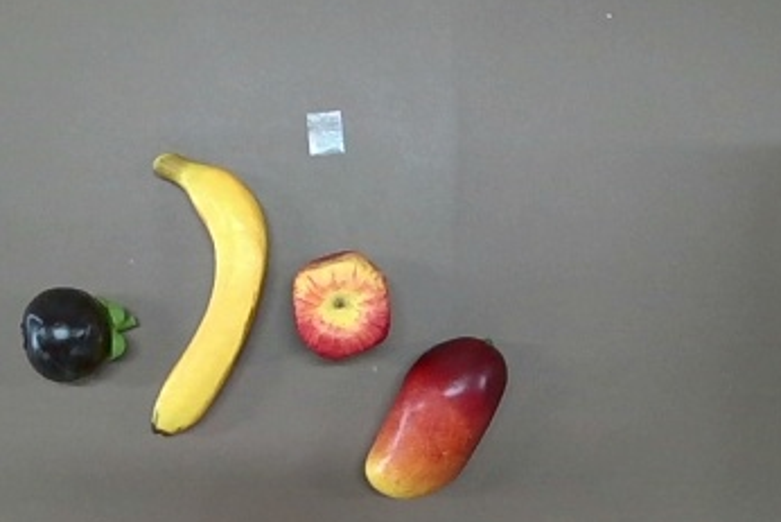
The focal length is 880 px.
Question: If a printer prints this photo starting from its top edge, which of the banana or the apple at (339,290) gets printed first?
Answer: the banana

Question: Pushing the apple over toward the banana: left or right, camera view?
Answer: left

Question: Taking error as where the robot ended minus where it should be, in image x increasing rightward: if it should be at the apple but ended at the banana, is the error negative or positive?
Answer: negative

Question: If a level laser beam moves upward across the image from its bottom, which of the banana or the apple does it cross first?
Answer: the apple

